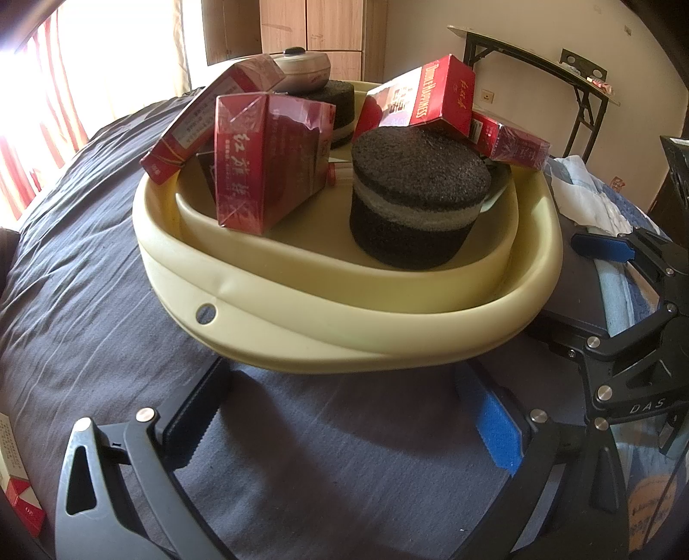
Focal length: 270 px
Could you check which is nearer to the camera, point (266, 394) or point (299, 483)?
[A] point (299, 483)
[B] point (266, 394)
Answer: [A]
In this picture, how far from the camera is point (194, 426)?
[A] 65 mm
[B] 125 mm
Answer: [A]
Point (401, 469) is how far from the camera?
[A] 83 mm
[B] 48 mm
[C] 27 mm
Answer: [A]
